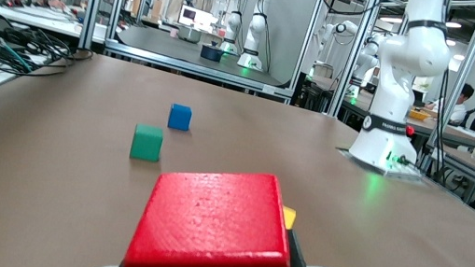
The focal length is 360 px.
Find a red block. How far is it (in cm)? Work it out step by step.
Position in the image: (206, 261)
Edge pixels: (127, 252), (288, 252)
Apparent span = 288 - 127 = 161 px
True span ~ 4.7 cm
Distance from the camera = focal length * true span / apparent span = 360 * 4.7 / 161 = 10.5 cm
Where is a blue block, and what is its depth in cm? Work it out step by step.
Position in the image: (179, 117)
Edge pixels: (177, 129), (182, 105)
Apparent span = sqrt((182 - 177)**2 + (129 - 105)**2) = 25 px
True span ~ 5.9 cm
Distance from the camera = focal length * true span / apparent span = 360 * 5.9 / 25 = 85.0 cm
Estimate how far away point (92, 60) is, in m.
1.406
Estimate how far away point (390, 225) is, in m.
0.695
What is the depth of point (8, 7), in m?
2.241
